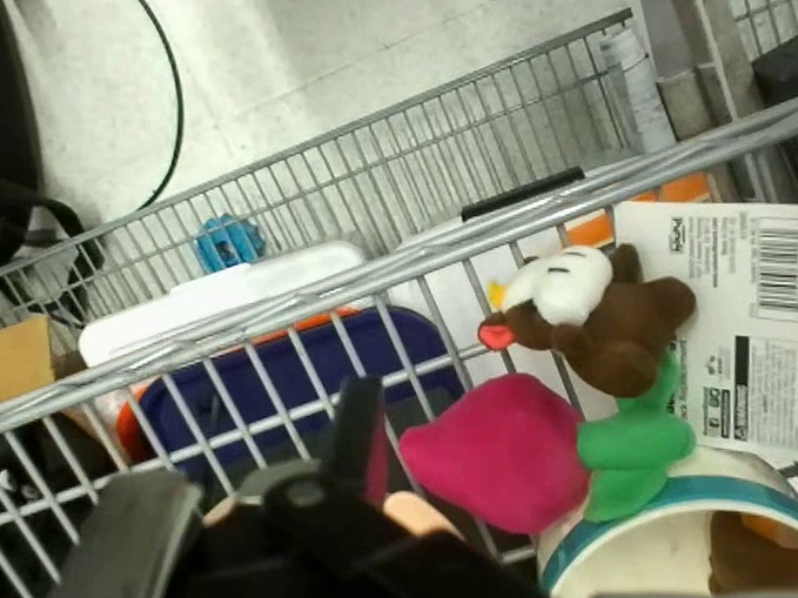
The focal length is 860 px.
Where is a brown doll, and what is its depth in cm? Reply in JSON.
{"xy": [582, 309], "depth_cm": 32.1}
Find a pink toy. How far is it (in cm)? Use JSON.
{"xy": [494, 459], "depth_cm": 33.8}
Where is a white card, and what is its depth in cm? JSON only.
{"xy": [744, 248], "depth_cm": 31.5}
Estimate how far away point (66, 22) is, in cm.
102.3
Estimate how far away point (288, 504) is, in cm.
11.0
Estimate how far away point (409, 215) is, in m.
1.050
